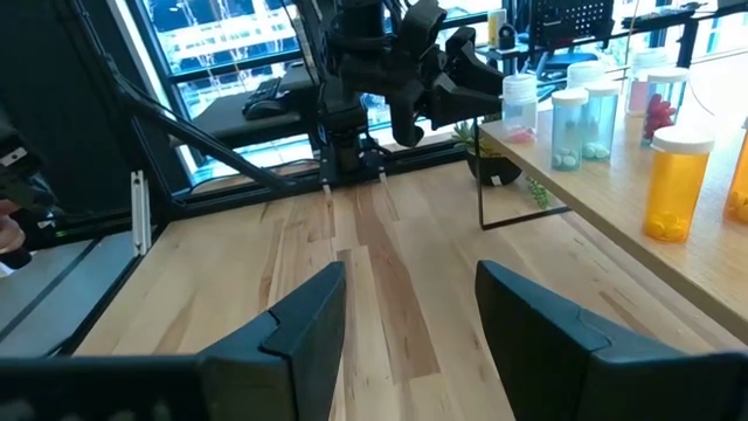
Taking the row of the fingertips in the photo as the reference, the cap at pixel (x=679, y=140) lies above it.
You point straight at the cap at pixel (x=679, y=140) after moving 14.0 cm to the right and 2.2 cm up.
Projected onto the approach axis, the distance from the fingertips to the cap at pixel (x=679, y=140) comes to 9.5 cm.
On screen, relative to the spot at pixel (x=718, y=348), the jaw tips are higher.
